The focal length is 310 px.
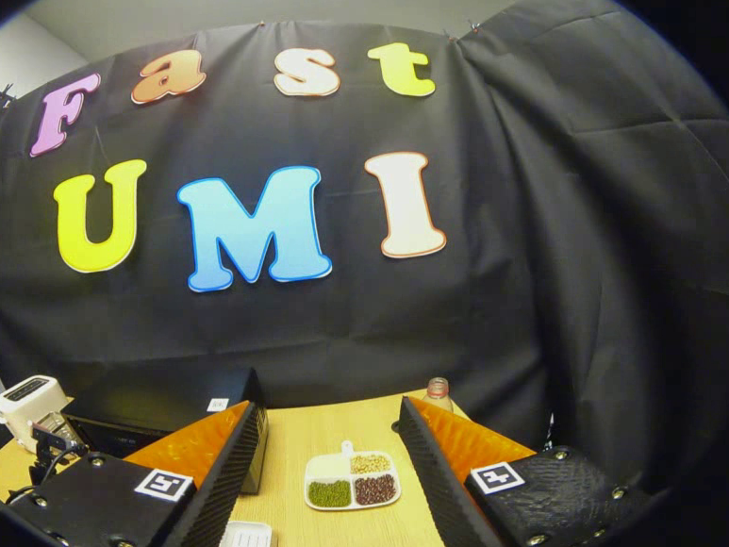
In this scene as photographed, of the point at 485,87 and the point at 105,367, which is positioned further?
the point at 485,87

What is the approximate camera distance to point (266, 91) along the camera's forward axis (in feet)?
2.042

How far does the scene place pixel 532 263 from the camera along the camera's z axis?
0.706 m

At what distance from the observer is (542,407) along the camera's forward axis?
0.677m

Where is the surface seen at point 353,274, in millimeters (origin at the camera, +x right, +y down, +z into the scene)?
(-25, 4, 674)

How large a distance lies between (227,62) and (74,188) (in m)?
0.580

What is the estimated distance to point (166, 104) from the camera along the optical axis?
0.538 metres

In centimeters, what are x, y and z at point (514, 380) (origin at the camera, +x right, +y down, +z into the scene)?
(40.9, 31.3, 68.7)

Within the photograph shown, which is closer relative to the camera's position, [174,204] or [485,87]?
[174,204]

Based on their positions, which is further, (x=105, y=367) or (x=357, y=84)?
(x=357, y=84)

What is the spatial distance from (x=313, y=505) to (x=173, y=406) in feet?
0.891

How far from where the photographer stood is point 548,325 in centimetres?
66.8

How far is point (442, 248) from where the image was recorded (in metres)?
0.708

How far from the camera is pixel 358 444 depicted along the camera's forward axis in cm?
48.0

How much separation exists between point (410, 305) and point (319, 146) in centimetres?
47.6

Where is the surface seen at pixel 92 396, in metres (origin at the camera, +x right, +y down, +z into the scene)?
(-0.456, 0.245, 0.316)

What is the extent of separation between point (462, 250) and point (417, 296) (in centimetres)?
17.3

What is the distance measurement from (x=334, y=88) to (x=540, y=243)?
0.700 meters

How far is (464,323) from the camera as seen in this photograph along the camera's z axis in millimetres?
712

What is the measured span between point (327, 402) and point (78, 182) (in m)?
0.921

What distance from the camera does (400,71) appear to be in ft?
2.344
